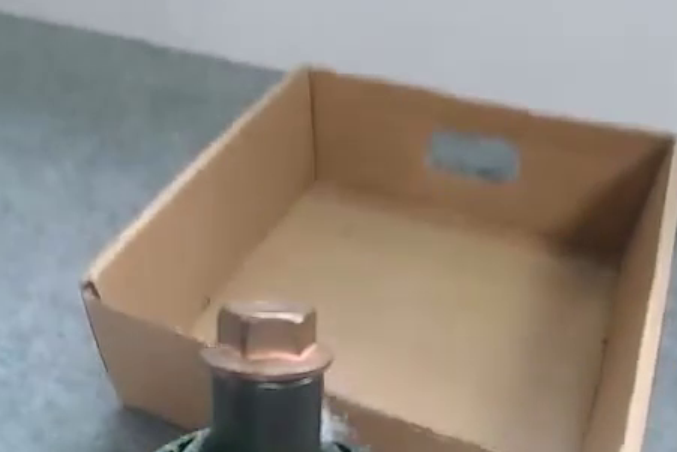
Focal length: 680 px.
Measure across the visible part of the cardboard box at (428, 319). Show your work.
Physical span ≈ 19.5 cm
Endpoints: (97, 258), (654, 362)
Apparent span = √((654 - 97)² + (362 - 258)²) = 567 px
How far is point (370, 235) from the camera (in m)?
0.372
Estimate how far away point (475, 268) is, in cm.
35.4
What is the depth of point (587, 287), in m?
0.344
